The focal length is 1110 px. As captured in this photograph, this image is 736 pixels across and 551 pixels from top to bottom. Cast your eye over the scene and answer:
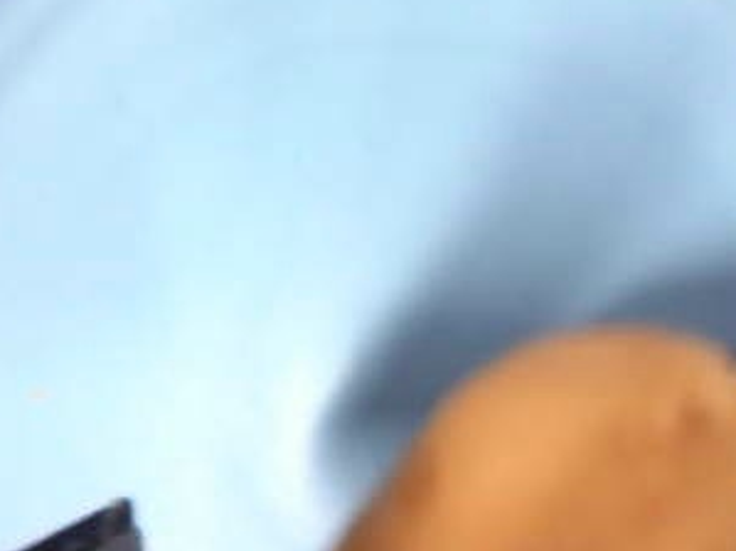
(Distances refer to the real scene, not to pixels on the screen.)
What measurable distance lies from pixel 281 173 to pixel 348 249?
0.60 inches

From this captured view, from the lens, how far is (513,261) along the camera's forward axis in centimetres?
16.0

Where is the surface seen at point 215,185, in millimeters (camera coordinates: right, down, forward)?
(-23, -13, 171)

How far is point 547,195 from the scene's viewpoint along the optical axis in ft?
0.520

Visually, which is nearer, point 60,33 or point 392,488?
point 392,488

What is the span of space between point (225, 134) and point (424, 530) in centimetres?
8.0

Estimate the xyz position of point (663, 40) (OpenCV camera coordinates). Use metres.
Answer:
(0.041, -0.033, 0.151)

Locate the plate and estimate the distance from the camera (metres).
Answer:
[75, 173], 0.172 metres

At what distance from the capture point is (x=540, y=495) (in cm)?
10.9

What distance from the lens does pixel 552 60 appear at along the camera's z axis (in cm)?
15.7

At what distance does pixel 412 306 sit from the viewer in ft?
0.536

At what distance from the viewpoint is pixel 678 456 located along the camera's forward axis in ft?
0.354

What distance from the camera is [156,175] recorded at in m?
0.173

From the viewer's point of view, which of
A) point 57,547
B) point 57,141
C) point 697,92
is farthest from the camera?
point 57,141

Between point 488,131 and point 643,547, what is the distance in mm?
75

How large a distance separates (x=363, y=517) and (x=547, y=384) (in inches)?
0.99

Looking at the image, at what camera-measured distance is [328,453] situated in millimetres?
166

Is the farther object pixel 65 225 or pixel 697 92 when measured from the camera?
pixel 65 225
